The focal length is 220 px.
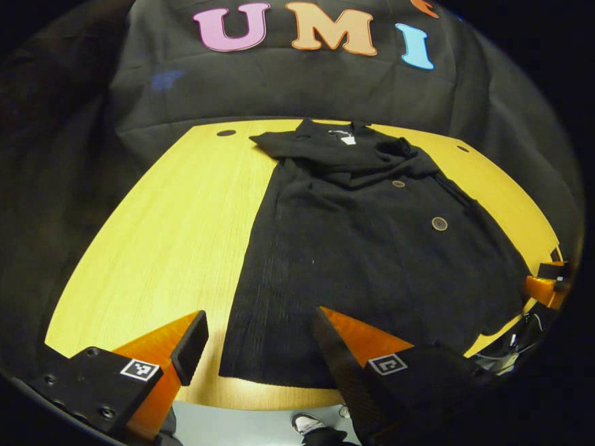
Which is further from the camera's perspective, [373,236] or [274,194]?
[274,194]

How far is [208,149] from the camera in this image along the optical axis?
0.426 m

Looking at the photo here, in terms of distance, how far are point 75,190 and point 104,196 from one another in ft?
0.585

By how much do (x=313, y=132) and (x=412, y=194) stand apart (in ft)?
0.922

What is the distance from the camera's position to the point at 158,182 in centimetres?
31.7

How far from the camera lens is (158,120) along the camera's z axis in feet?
2.084

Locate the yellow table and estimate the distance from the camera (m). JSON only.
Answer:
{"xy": [175, 232], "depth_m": 0.231}

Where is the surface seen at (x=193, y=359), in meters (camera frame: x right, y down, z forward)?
(-0.057, 0.094, 0.094)

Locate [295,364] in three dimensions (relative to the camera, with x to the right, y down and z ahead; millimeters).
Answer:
(5, 120, 130)

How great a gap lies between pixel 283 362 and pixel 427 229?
0.239m

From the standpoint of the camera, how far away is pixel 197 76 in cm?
55.0

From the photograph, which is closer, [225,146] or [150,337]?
[150,337]

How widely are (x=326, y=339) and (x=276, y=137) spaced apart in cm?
42.6

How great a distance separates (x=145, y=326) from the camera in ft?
0.455

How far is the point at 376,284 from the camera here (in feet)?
0.630

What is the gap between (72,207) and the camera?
1.227ft

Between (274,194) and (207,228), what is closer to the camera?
(207,228)

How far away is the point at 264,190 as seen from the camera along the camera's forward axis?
0.306 m
